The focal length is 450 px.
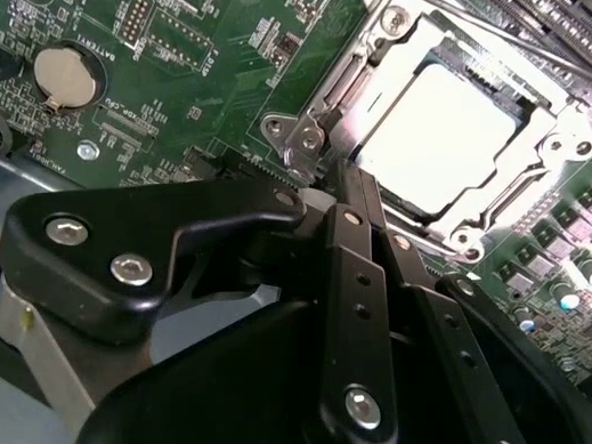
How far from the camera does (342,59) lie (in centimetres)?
14.1

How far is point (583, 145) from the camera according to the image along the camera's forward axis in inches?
6.12

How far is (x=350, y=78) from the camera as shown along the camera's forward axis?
142mm

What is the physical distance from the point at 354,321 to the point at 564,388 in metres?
0.049

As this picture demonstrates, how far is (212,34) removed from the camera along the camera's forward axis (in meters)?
0.144

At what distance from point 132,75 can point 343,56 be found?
71 millimetres

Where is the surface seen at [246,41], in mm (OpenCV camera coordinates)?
(-16, -58, 145)

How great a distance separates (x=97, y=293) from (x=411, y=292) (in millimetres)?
63

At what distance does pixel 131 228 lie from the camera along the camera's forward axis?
0.267ft

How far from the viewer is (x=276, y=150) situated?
16.1 cm

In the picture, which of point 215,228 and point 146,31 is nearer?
point 215,228

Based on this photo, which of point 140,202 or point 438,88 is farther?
point 438,88

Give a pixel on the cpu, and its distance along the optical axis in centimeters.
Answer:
(442, 135), 14.7 centimeters

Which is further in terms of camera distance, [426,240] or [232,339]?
[426,240]

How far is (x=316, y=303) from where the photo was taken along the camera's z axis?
0.089 m

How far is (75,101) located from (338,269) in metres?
0.115

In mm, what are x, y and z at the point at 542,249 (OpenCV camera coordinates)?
(97, 11, 173)

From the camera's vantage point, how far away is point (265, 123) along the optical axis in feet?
0.516
